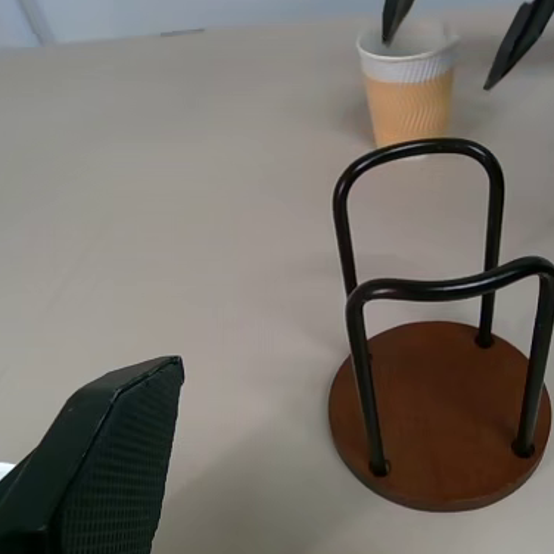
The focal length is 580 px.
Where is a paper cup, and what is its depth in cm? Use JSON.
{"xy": [408, 74], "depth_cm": 37.2}
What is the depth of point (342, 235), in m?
0.241
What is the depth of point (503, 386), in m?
0.253
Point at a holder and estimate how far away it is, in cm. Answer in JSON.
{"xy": [460, 401], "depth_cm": 25.2}
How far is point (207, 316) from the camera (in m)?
0.327
